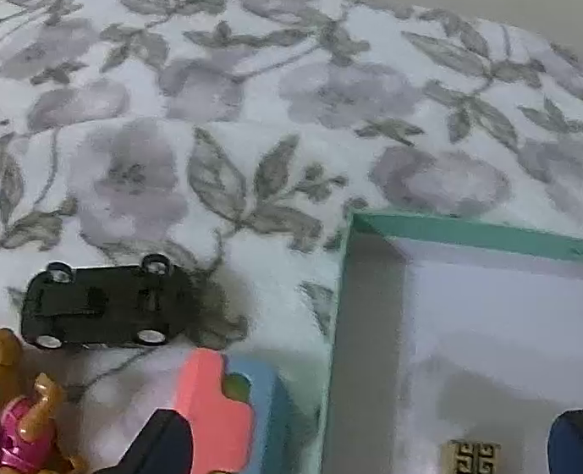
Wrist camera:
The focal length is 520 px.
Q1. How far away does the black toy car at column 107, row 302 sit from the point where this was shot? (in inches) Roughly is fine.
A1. Roughly 8 in.

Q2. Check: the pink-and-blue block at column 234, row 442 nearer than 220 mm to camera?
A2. yes

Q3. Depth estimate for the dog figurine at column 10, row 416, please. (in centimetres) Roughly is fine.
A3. Somewhere near 17 cm.

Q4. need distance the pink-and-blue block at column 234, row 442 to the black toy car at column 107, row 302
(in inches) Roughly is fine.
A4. Looks like 3 in.

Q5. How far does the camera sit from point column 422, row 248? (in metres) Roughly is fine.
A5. Its depth is about 0.22 m.

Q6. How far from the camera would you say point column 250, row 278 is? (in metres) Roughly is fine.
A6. Roughly 0.23 m.

